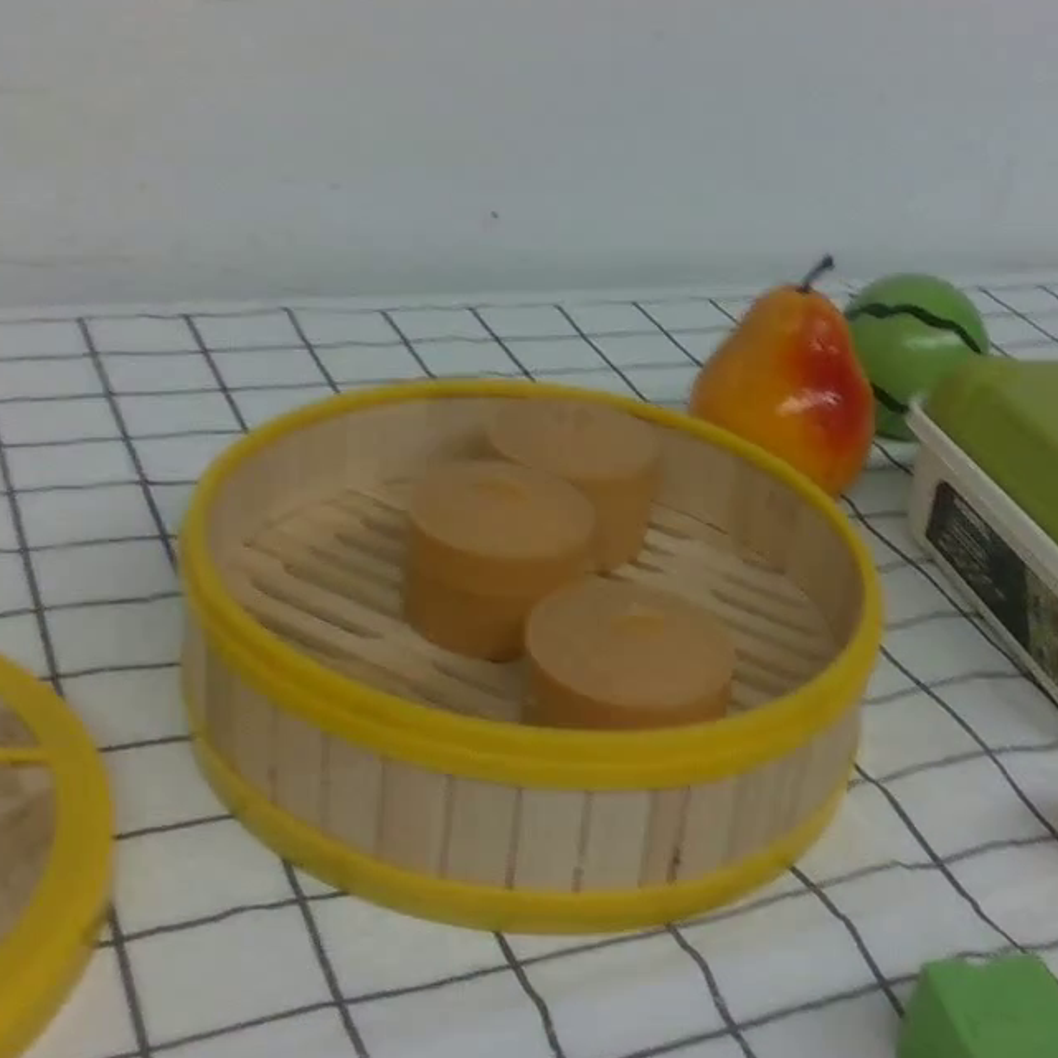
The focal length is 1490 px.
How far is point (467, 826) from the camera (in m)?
0.395
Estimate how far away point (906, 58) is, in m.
0.849
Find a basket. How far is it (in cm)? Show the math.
Pixel: (500, 826)
Opposite edges: (188, 624), (861, 691)
Span in pixels = √((861 − 188)² + (691 − 624)²) = 676 px
Actual span ≈ 19.3 cm
Depth = focal length × actual span / span in pixels = 1490 × 19.3 / 676 = 42.5 cm
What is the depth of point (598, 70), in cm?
76.8
